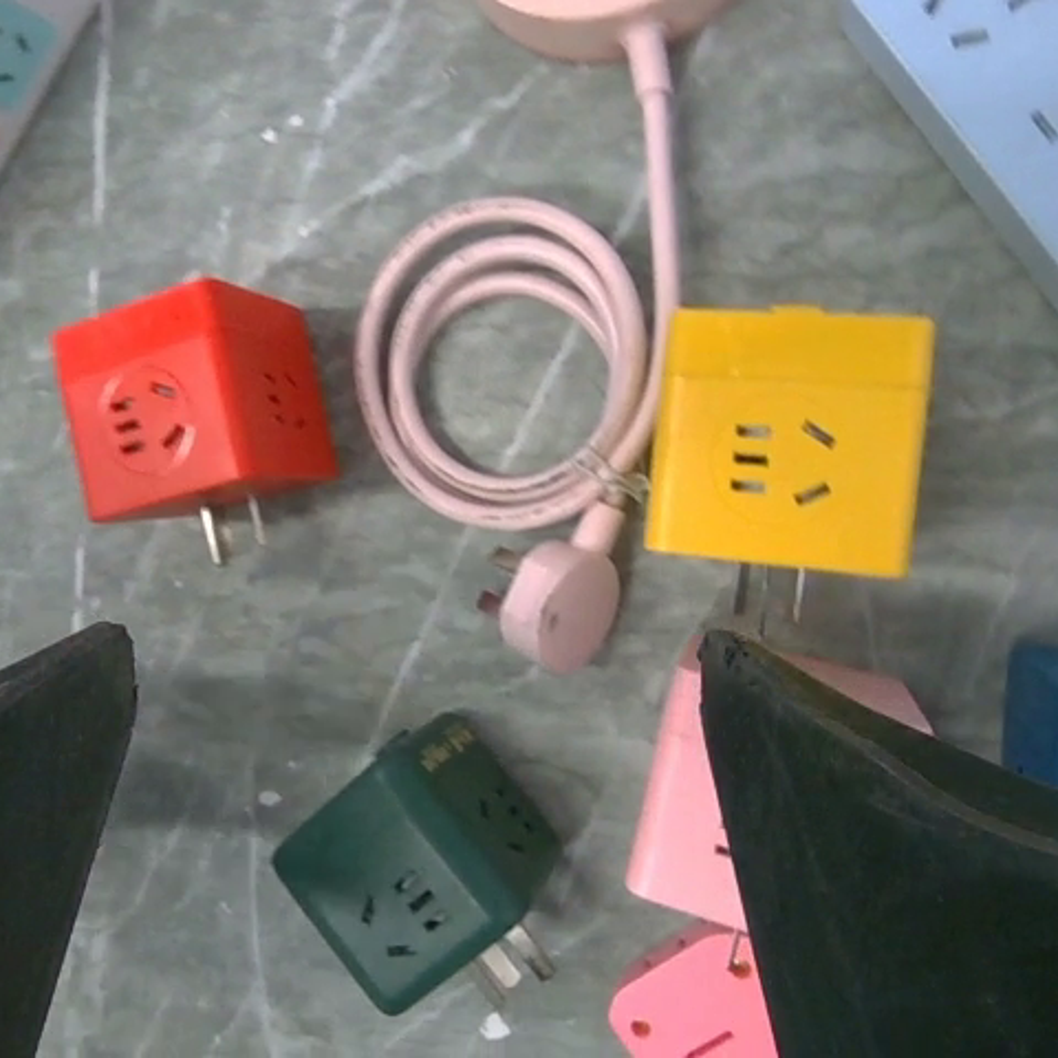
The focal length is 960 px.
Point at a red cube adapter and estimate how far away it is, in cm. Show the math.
Location: (195, 406)
Edge pixels: (75, 450), (323, 394)
Size in pixels = sqrt((323 - 75)^2 + (450 - 394)^2) = 254 px
True size ≈ 7.7 cm
Distance = focal length * true size / size in pixels = 960 * 7.7 / 254 = 29.1 cm
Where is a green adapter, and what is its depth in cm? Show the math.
Location: (422, 858)
Edge pixels: (340, 959), (534, 808)
Size in pixels = sqrt((534 - 340)^2 + (959 - 808)^2) = 246 px
True size ≈ 7.1 cm
Distance = focal length * true size / size in pixels = 960 * 7.1 / 246 = 27.7 cm
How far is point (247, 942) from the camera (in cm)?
34.0
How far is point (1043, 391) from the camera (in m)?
0.253
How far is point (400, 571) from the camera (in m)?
0.315
